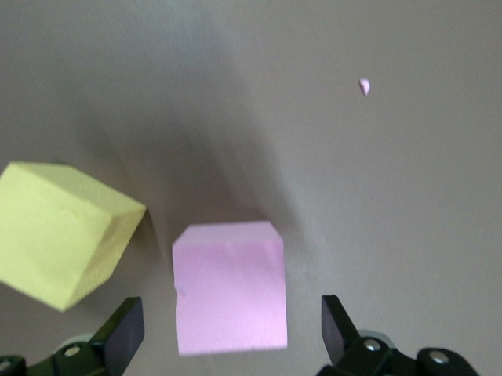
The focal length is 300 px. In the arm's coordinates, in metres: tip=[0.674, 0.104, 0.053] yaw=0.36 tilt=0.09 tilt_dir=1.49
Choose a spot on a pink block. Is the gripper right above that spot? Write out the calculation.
Pink block: at (229, 298)
Going straight down, the gripper lands at: (232, 297)
Offset right in the picture: about -0.001 m
Offset up in the picture: about -0.001 m
Picture right, in the arm's axes = (cos(yaw), sin(yaw)) = (cos(0.36), sin(0.36)) = (0.936, 0.352)
Picture up, in the arm's axes = (-sin(yaw), cos(yaw)) = (-0.352, 0.936)
Move = offset right * picture right + offset up * picture up = -0.001 * (0.936, 0.352) + (-0.001) * (-0.352, 0.936) = (-0.001, -0.001) m
Goal = tip + move = (0.674, 0.104) + (-0.001, -0.001) = (0.673, 0.103) m
Length of the move = sqrt((-0.001)^2 + (-0.001)^2) = 0.001 m
Lined up (within 0.02 m)? 0.001 < 0.02, so yes
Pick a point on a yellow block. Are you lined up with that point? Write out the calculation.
Yellow block: at (63, 230)
Going straight down, the gripper lands at: (232, 297)
Offset right in the picture: about -0.090 m
Offset up in the picture: about 0.038 m
Picture right, in the arm's axes = (cos(yaw), sin(yaw)) = (cos(0.36), sin(0.36)) = (0.936, 0.352)
Picture up, in the arm's axes = (-sin(yaw), cos(yaw)) = (-0.352, 0.936)
Move = offset right * picture right + offset up * picture up = -0.090 * (0.936, 0.352) + 0.038 * (-0.352, 0.936) = (-0.098, 0.004) m
Goal = tip + move = (0.674, 0.104) + (-0.098, 0.004) = (0.576, 0.108) m
Length of the move = sqrt((-0.098)^2 + 0.004^2) = 0.098 m
Lined up (within 0.02 m)? 0.098 >= 0.02, so no
